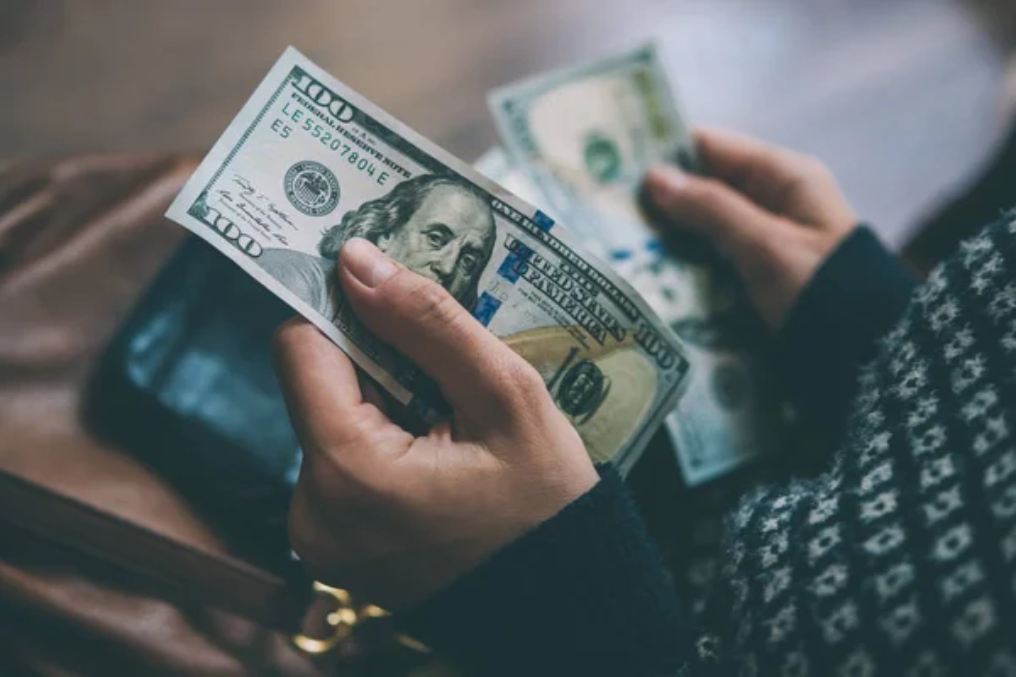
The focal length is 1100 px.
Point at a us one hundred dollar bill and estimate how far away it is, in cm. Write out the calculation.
Location: (437, 236)
Edge pixels: (224, 134), (676, 398)
Apparent size = √((676 − 224)² + (398 − 134)²) = 523 px
True size ≈ 15.1 cm
Distance from the camera = focal length × true size / apparent size = 1100 × 15.1 / 523 = 31.8 cm
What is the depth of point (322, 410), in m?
0.278
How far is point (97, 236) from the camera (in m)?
0.341
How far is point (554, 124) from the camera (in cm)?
41.7
